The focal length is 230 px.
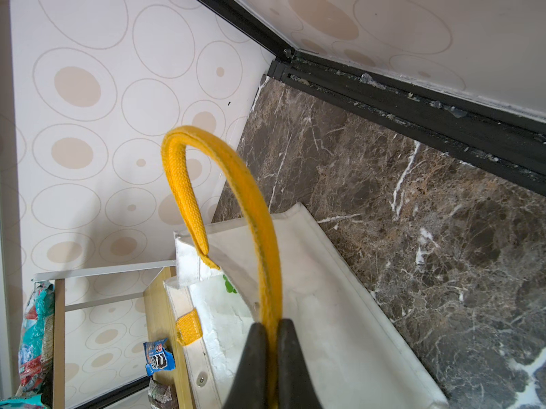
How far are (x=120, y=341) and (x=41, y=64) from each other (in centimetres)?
75.9

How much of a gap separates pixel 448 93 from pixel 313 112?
20.0 centimetres

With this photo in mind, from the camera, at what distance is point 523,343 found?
23.0cm

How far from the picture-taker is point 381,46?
299mm

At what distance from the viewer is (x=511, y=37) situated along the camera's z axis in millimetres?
172

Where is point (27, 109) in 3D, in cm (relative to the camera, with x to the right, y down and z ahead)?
(-37.9, -13.8, 35.1)

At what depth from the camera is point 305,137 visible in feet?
1.423

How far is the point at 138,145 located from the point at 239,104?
0.783 ft

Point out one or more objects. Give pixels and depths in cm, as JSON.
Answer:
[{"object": "raised handle", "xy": [257, 198], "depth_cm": 8.5}]

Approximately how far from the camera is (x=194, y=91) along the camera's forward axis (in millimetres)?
477

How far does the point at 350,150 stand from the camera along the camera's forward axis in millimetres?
367

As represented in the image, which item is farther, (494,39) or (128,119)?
(128,119)

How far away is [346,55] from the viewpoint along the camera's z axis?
0.400 meters

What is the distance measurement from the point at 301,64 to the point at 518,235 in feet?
1.479

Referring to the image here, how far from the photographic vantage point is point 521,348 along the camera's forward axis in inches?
9.10

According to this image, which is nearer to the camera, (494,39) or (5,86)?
(494,39)

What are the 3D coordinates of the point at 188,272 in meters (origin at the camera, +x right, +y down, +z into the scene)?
(-0.115, 0.087, 0.311)
